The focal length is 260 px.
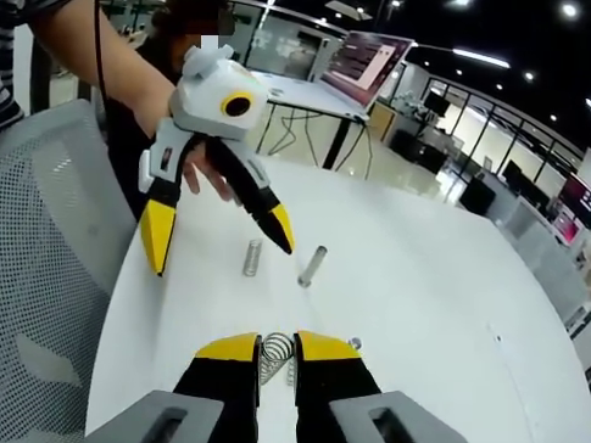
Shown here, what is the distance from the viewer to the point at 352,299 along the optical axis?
314mm

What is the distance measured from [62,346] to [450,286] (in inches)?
22.40

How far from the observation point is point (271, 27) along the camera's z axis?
14.186 ft

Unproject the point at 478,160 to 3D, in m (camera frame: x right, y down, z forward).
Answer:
(3.759, -1.232, 4.197)

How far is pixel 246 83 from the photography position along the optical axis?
0.188 m

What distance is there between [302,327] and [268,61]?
18.723ft

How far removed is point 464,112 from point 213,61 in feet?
20.118

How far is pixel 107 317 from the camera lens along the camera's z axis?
18.1 cm

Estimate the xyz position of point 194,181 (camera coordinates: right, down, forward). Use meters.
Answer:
(-0.112, -0.045, 0.270)

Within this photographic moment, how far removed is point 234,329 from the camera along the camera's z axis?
229mm

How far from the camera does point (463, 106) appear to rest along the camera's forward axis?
4416 millimetres

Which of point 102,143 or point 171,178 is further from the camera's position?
point 102,143

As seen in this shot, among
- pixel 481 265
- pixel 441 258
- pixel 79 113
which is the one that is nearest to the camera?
pixel 79 113

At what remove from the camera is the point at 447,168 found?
459.8 centimetres

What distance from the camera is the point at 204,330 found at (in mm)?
216

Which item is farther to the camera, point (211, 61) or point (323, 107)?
point (323, 107)

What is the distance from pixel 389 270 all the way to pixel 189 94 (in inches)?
14.38
